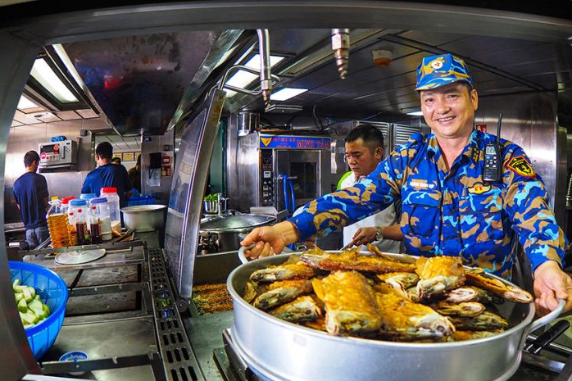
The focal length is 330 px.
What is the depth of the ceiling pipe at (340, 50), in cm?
113.7
